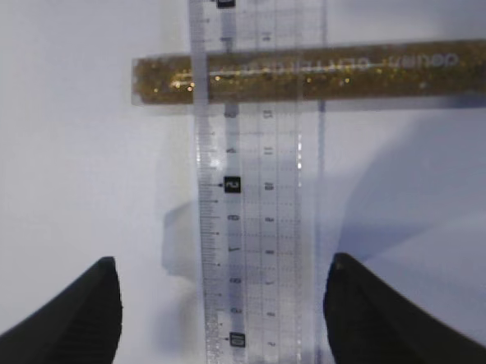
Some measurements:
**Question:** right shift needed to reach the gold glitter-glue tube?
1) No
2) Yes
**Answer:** 2)

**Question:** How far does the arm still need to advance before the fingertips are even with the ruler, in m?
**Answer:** 0.009 metres.

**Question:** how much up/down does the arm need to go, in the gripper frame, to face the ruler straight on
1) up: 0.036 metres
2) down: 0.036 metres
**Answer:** 1)

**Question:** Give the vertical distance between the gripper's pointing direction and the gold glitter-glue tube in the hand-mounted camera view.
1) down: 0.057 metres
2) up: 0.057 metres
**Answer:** 2)

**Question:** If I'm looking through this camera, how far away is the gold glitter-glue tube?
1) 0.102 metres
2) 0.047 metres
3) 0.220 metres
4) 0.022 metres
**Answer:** 1)

